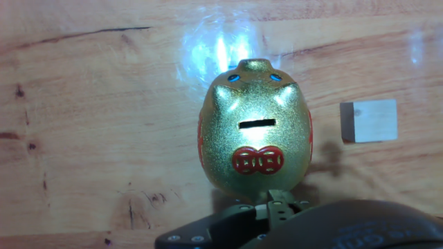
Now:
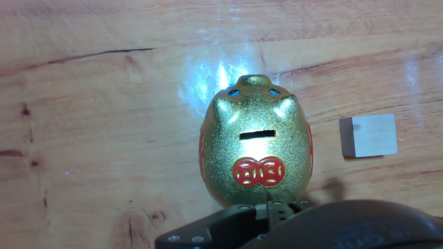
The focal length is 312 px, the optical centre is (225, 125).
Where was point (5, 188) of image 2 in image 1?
[3, 170]
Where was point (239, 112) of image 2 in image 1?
[238, 100]
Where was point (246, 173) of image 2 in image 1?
[246, 162]
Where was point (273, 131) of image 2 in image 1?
[273, 120]
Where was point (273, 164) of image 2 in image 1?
[273, 153]
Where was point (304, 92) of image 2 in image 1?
[306, 74]
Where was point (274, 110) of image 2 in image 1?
[275, 98]
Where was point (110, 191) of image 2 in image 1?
[109, 174]
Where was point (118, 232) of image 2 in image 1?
[118, 213]
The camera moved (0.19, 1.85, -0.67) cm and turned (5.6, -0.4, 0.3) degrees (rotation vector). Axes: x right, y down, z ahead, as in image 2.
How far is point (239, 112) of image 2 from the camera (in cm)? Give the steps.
Match in image 1: (238, 100)
Lens distortion: small
Without the rotation = (238, 100) rotated by (-5.6, 0.4, -0.3) degrees = (240, 130)
Disparity in y = 130 − 112 = 18 px
Pixels from centre = 130 − 125 = 5 px
Depth = (focal length × move down − pixels from centre × move ahead) / disparity = (312 × 1.85 − 5 × (-0.67)) / 18 = (577.2 − (-3.35)) / 18 = 580.55 / 18 = 32.3 cm
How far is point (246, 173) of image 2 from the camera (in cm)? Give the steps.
Match in image 1: (246, 162)
Lens distortion: small
Without the rotation = (246, 162) rotated by (-5.6, 0.4, -0.3) degrees = (249, 193)
Disparity in y = 193 − 173 = 20 px
Pixels from centre = 193 − 125 = 68 px
Depth = (focal length × move down − pixels from centre × move ahead) / disparity = (312 × 1.85 − 68 × (-0.67)) / 20 = (577.2 − (-45.56)) / 20 = 622.76 / 20 = 31.1 cm
